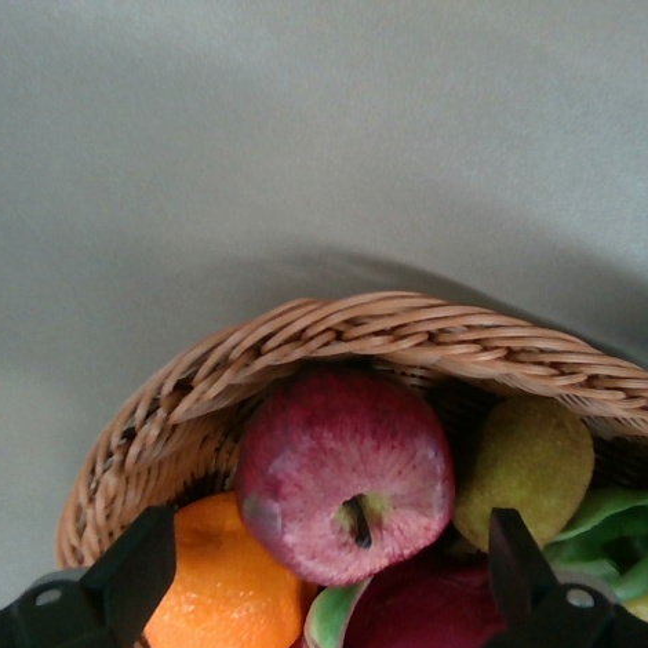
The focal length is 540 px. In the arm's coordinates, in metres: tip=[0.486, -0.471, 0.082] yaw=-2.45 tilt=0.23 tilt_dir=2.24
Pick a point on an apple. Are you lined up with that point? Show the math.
Apple: pixel (343, 488)
Spot straight below the gripper: (332, 538)
Error right in the picture ≈ 0.005 m
Error up in the picture ≈ 0.017 m
Picture right, in the arm's axes = (cos(yaw), sin(yaw)) = (cos(-2.45), sin(-2.45)) = (-0.770, -0.638)
Picture up, in the arm's axes = (-sin(yaw), cos(yaw)) = (0.638, -0.770)
Move = error right × picture right + error up × picture up = 0.005 × (-0.770, -0.638) + 0.017 × (0.638, -0.770) = (0.007, -0.016) m
New position = tip + move = (0.486, -0.471) + (0.007, -0.016) = (0.493, -0.487) m
Distance to move = √(0.007² + (-0.016)²) = 0.017 m
Lined up (within 0.02 m)? 0.017 < 0.02, so yes
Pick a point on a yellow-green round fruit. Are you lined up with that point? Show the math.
Yellow-green round fruit: pixel (531, 458)
Spot straight below the gripper: (332, 538)
Error right in the picture ≈ 0.069 m
Error up in the picture ≈ 0.009 m
Picture right, in the arm's axes = (cos(yaw), sin(yaw)) = (cos(-2.45), sin(-2.45)) = (-0.770, -0.638)
Picture up, in the arm's axes = (-sin(yaw), cos(yaw)) = (0.638, -0.770)
Move = error right × picture right + error up × picture up = 0.069 × (-0.770, -0.638) + 0.009 × (0.638, -0.770) = (-0.047, -0.051) m
New position = tip + move = (0.486, -0.471) + (-0.047, -0.051) = (0.439, -0.522) m
Distance to move = √((-0.047)² + (-0.051)²) = 0.069 m
Lined up (within 0.02 m)? 0.069 ≥ 0.02, so no
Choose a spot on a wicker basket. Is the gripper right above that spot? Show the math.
Wicker basket: pixel (166, 451)
Spot straight below the gripper: (332, 538)
Error right in the picture ≈ -0.065 m
Error up in the picture ≈ 0.007 m
Picture right, in the arm's axes = (cos(yaw), sin(yaw)) = (cos(-2.45), sin(-2.45)) = (-0.770, -0.638)
Picture up, in the arm's axes = (-sin(yaw), cos(yaw)) = (0.638, -0.770)
Move = error right × picture right + error up × picture up = -0.065 × (-0.770, -0.638) + 0.007 × (0.638, -0.770) = (0.055, 0.036) m
New position = tip + move = (0.486, -0.471) + (0.055, 0.036) = (0.541, -0.435) m
Distance to move = √(0.055² + 0.036²) = 0.066 m
Lined up (within 0.02 m)? 0.066 ≥ 0.02, so no
